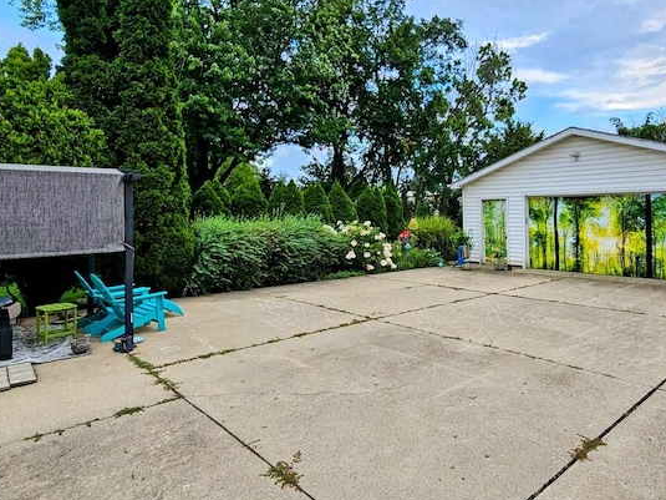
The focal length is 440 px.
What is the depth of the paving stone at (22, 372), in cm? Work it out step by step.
Edges: (8, 377), (35, 371)
Actual size ≈ 24.1 cm
Apparent size = sqrt((35 - 8)^2 + (377 - 371)^2) = 28 px
Depth = focal length * actual size / apparent size = 440 * 24.1 / 28 = 378.7 cm
